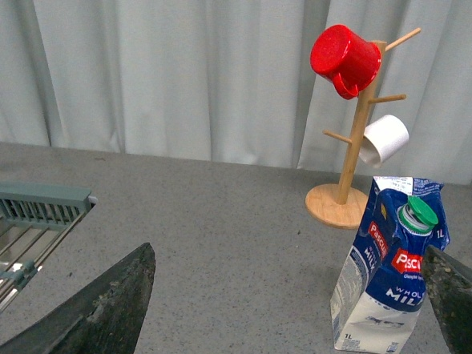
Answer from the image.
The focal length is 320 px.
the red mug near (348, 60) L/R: right
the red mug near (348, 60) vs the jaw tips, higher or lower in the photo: higher
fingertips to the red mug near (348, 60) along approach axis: 35.9 centimetres
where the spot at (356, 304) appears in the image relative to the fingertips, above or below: below
